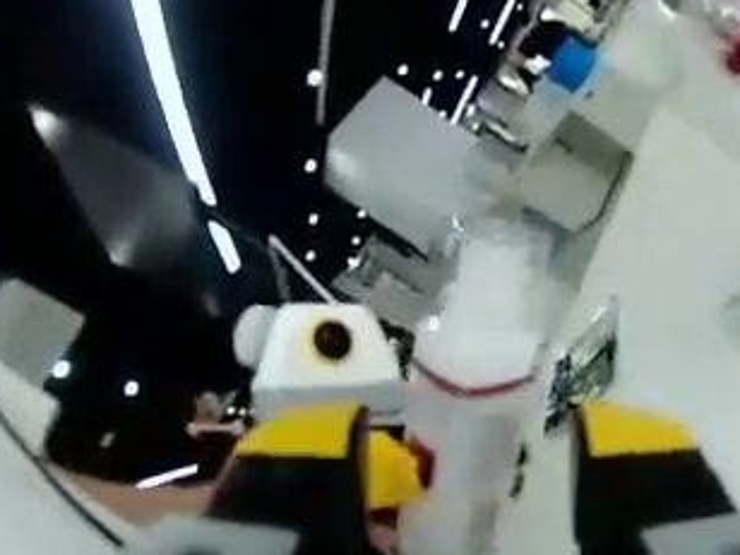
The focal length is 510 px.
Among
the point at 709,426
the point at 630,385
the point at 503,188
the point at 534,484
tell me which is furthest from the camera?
the point at 503,188

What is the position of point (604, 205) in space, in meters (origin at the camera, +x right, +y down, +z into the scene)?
(1.770, -0.517, 3.498)

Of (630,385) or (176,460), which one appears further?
(176,460)

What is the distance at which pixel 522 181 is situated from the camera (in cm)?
368.6

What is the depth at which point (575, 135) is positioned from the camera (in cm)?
355.2

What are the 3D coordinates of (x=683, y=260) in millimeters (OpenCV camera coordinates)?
(291, -6, 408)

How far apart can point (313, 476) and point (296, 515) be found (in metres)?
0.011

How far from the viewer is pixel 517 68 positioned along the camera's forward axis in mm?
5142

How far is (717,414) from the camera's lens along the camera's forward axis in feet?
0.819

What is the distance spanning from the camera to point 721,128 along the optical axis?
0.232m

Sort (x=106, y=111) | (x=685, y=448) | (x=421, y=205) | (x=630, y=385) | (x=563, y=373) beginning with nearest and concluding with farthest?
1. (x=685, y=448)
2. (x=630, y=385)
3. (x=563, y=373)
4. (x=106, y=111)
5. (x=421, y=205)

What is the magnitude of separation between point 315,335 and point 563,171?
3740mm

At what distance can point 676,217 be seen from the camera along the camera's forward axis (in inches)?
18.74

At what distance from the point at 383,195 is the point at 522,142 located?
1572 mm

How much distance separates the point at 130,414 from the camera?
459.0 centimetres

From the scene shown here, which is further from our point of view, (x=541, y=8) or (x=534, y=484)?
(x=541, y=8)

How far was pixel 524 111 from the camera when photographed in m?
3.372

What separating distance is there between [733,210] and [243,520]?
44.5 cm

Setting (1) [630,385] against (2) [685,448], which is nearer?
(2) [685,448]

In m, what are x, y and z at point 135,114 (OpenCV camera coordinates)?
(-1.445, -0.890, 2.680)

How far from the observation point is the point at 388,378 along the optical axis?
26.5 centimetres

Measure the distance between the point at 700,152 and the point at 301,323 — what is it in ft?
1.658

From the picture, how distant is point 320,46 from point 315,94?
1.953ft
